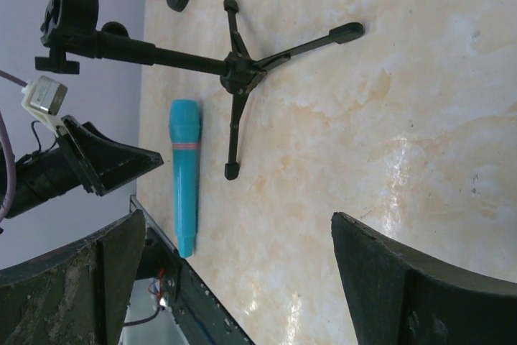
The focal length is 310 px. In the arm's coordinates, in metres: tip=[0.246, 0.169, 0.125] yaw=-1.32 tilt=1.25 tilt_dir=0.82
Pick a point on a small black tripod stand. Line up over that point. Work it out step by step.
Small black tripod stand: at (72, 36)
Going straight down, the gripper lands at: (383, 211)
Error right in the image ≈ -0.093 m
Error up in the image ≈ 0.112 m
Image right, in the arm's axes = (cos(yaw), sin(yaw)) = (cos(-1.32), sin(-1.32)) = (0.248, -0.969)
Image up, in the arm's axes = (-sin(yaw), cos(yaw)) = (0.969, 0.248)
Move = error right · image right + error up · image up = -0.093 · (0.248, -0.969) + 0.112 · (0.969, 0.248) = (0.085, 0.118) m
Target = tip + move = (0.246, 0.169) + (0.085, 0.118) = (0.331, 0.287) m
Distance to move = √(0.085² + 0.118²) = 0.145 m
Already lined up (within 0.02 m)? 0.145 ≥ 0.02, so no
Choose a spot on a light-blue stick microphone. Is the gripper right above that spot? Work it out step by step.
Light-blue stick microphone: at (184, 125)
Going straight down, the gripper lands at: (383, 211)
Error right in the image ≈ -0.284 m
Error up in the image ≈ 0.106 m
Image right, in the arm's axes = (cos(yaw), sin(yaw)) = (cos(-1.32), sin(-1.32)) = (0.248, -0.969)
Image up, in the arm's axes = (-sin(yaw), cos(yaw)) = (0.969, 0.248)
Move = error right · image right + error up · image up = -0.284 · (0.248, -0.969) + 0.106 · (0.969, 0.248) = (0.032, 0.301) m
Target = tip + move = (0.246, 0.169) + (0.032, 0.301) = (0.278, 0.470) m
Distance to move = √(0.032² + 0.301²) = 0.303 m
Lined up (within 0.02 m)? 0.303 ≥ 0.02, so no
